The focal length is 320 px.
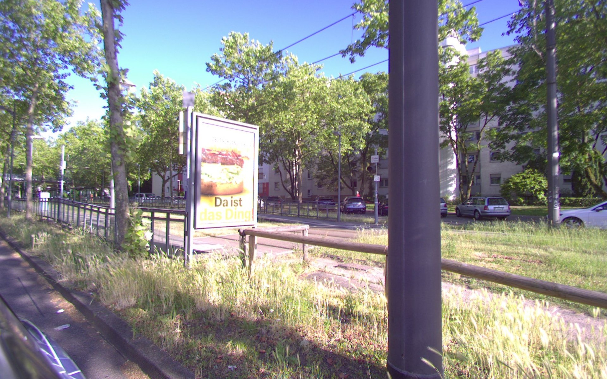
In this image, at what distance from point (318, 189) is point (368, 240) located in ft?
144

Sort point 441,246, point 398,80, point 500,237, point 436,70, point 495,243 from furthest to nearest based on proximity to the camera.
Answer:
point 500,237 → point 495,243 → point 441,246 → point 398,80 → point 436,70

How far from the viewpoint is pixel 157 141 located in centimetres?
3876

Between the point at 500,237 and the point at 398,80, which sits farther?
the point at 500,237

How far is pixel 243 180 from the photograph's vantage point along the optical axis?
20.0ft

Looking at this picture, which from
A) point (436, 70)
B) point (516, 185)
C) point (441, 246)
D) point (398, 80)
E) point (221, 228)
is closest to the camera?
point (436, 70)

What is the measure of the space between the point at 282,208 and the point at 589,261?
49.0ft

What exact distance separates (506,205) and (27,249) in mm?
22069

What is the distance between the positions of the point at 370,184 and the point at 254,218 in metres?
40.6

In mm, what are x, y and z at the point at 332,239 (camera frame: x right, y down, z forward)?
(1063, 1565, 9886)

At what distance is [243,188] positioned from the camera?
602 cm

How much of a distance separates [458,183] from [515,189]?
676 centimetres

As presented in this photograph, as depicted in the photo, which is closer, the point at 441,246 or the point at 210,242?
the point at 441,246

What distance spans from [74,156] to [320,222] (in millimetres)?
47145

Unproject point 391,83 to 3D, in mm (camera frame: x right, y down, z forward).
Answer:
(619, -681, 2099)

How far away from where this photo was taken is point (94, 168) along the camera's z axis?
183ft

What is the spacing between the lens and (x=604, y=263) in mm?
5831

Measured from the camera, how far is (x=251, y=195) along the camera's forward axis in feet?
20.3

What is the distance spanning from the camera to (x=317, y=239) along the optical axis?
994 centimetres

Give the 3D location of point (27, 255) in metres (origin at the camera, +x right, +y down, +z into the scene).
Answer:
(-6.15, 1.48, 7.14)

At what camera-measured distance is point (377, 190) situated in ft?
153

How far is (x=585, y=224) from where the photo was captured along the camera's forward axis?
1061 centimetres

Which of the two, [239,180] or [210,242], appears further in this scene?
[210,242]
